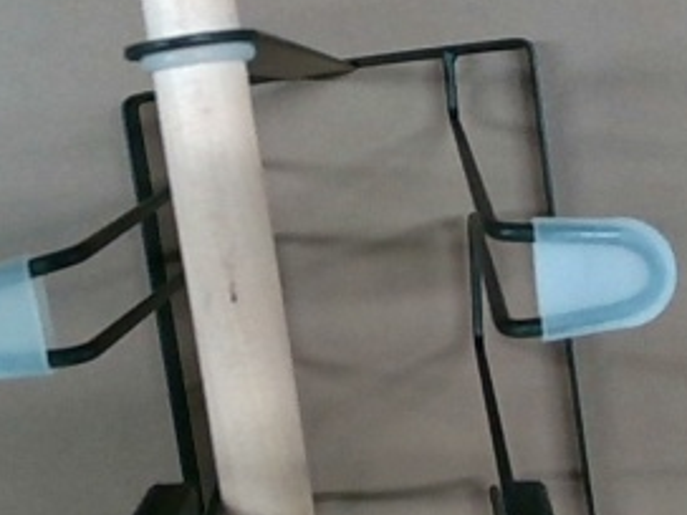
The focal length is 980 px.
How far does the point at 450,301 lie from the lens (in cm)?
32.0

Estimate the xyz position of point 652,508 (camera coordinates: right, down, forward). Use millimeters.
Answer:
(102, 82, 324)

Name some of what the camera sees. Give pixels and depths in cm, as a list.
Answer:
- rod [231,304]: 14.3 cm

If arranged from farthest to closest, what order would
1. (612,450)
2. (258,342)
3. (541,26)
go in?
(612,450) > (541,26) > (258,342)

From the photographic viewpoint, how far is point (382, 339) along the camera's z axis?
0.324 metres

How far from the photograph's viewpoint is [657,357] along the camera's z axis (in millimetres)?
316

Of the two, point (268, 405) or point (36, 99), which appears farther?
point (36, 99)

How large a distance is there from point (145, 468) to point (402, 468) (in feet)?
0.283

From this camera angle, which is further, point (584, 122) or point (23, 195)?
point (23, 195)

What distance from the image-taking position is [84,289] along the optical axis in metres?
0.332

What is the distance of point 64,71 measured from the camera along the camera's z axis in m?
0.321

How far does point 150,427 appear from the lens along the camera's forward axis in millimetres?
338

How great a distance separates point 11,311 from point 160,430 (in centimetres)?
17.3

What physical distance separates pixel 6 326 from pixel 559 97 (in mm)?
194

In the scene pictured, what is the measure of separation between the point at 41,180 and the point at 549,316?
0.692 feet

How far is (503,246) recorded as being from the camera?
1.020ft

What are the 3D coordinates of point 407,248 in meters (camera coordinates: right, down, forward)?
(0.021, -0.003, 0.318)

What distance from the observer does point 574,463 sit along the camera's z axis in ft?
1.065
